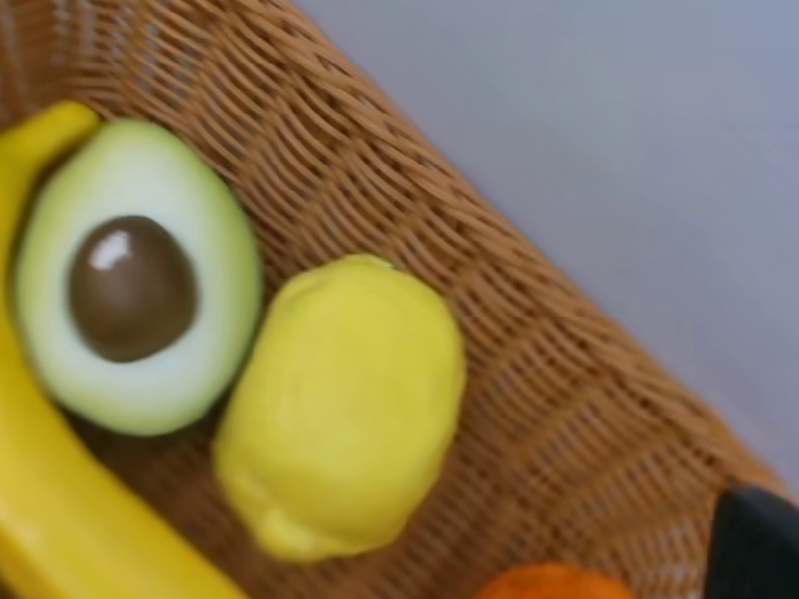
- Relative to the TCP, is the banana off to the right? Return a boolean.
- false
- The banana: how far in front of the fingers, along the direction the hand points? A rough figure will do. Use a full sentence.
- Moving straight along its axis, the tool tip reaches the level of the banana after 9cm.
- Give the vertical distance between the gripper's pointing direction and the banana in the hand-mounted camera view. A rough figure will do. Use a full sentence.
- Aligning the fingers with the banana, as seen in the wrist camera, takes a vertical move of 7cm down.
